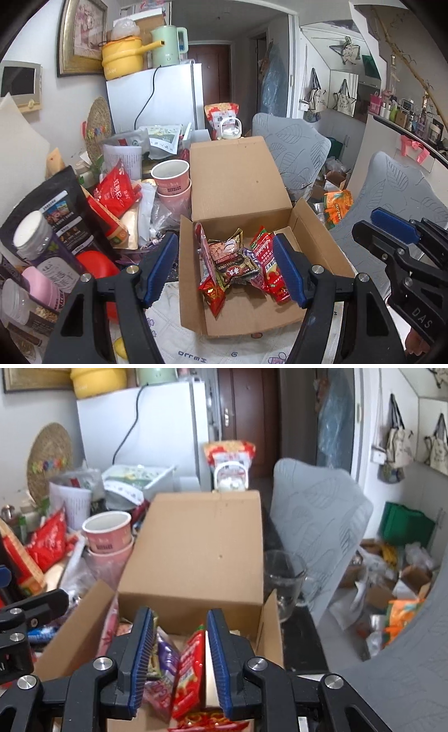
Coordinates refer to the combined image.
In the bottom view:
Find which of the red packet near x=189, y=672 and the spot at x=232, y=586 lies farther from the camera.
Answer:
spot at x=232, y=586
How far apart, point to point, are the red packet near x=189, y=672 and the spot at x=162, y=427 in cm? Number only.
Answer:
84
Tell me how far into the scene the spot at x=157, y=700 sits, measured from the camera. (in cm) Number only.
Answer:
27
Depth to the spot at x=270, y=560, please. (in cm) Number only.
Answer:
45
